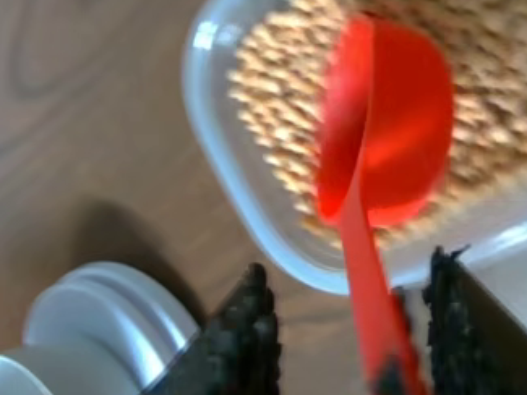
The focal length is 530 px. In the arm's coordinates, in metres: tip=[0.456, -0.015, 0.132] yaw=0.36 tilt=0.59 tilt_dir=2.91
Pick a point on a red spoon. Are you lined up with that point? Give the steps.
Red spoon: at (389, 112)
Going straight down, the gripper lands at: (461, 212)
Gap right in the image ≈ -0.015 m
Gap up in the image ≈ 0.032 m
Image right, in the arm's axes = (cos(yaw), sin(yaw)) = (cos(0.36), sin(0.36)) = (0.936, 0.352)
Image up, in the arm's axes = (-sin(yaw), cos(yaw)) = (-0.352, 0.936)
Move = gap right × image right + gap up × image up = -0.015 × (0.936, 0.352) + 0.032 × (-0.352, 0.936) = (-0.025, 0.025) m
Target = tip + move = (0.456, -0.015) + (-0.025, 0.025) = (0.431, 0.010) m
Distance to move = √((-0.025)² + 0.025²) = 0.035 m
Lined up (within 0.02 m)? 0.035 ≥ 0.02, so no
